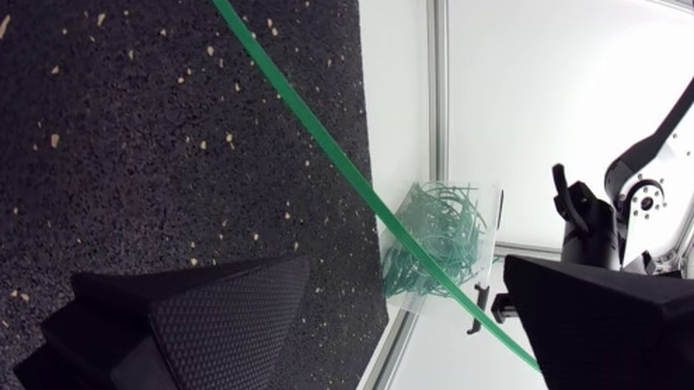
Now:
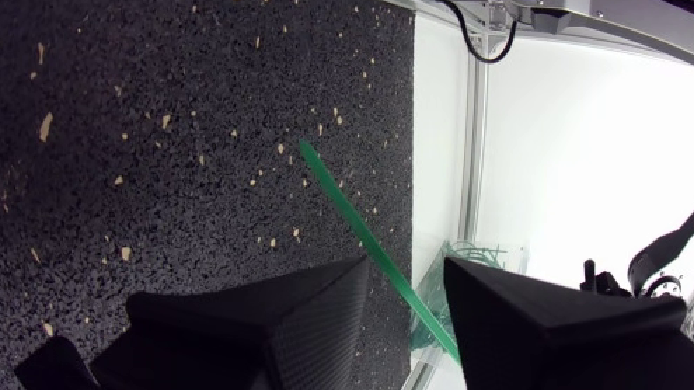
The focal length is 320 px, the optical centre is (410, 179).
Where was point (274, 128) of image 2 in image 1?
[204, 31]
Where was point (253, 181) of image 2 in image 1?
[181, 80]
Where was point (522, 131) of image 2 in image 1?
[486, 68]
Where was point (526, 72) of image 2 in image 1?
[486, 10]
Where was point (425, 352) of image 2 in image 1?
[406, 299]
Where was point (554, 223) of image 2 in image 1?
[526, 162]
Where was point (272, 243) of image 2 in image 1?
[204, 147]
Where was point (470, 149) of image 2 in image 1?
[433, 89]
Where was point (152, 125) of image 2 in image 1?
[89, 23]
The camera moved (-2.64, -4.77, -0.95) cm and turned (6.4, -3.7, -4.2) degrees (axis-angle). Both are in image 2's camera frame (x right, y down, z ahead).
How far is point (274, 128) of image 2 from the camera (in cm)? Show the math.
Match in image 1: (204, 31)
Lens distortion: too large to triangulate
Depth by eye ≈ 16.5 cm
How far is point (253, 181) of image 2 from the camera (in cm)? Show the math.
Match in image 1: (181, 80)
Lens distortion: too large to triangulate
Depth by eye ≈ 15.7 cm
